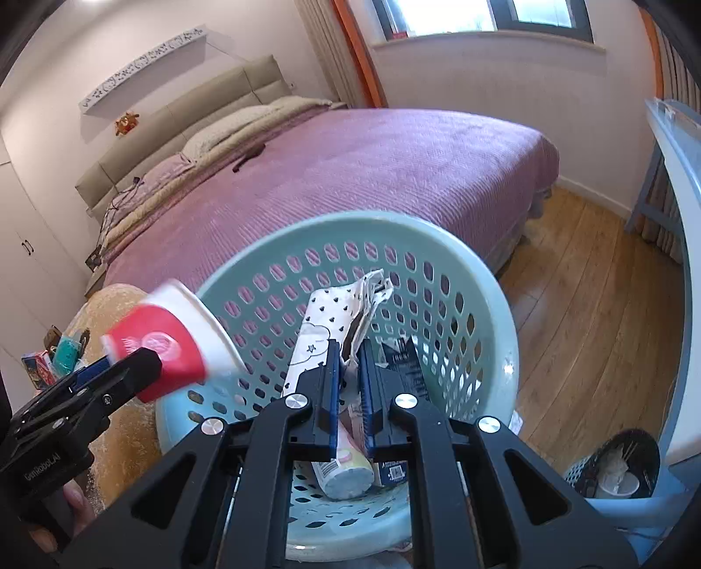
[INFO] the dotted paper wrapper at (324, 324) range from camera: 5.6 in.
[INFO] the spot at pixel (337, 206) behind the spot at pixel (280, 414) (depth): 20.7 in.
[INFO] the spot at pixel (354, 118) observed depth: 45.5 in.
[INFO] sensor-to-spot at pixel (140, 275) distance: 30.5 in.
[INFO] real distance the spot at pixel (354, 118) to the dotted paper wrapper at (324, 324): 51.9 in.
